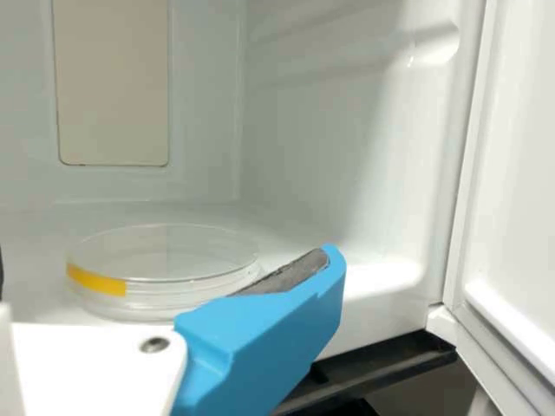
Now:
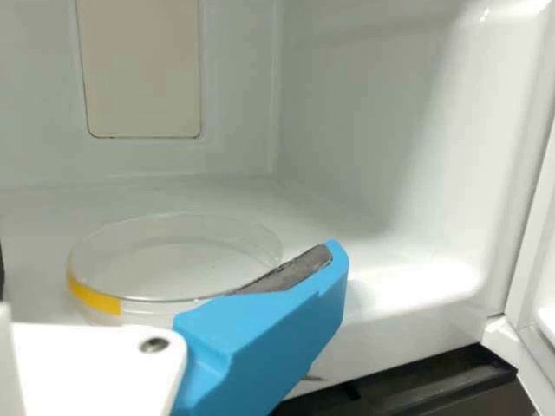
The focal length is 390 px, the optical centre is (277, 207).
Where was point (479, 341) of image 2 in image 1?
[423, 328]
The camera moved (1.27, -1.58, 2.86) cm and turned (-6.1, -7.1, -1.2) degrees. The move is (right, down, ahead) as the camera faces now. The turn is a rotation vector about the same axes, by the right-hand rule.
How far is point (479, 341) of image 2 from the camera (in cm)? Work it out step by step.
In image 1: (423, 328)
Lens distortion: small
Corrected for the turn = (423, 328) rotated by (6.1, 7.1, 1.2) degrees = (474, 293)
Parallax in y = 293 − 341 = -48 px
Pixels from centre = 293 − 207 = 86 px
Depth = (focal length × move down − pixels from centre × move ahead) / parallax = (390 × (-1.58) − 86 × 2.86) / (-48) = (-616.2 − 245.96) / (-48) = -862.16 / (-48) = 18.0 cm
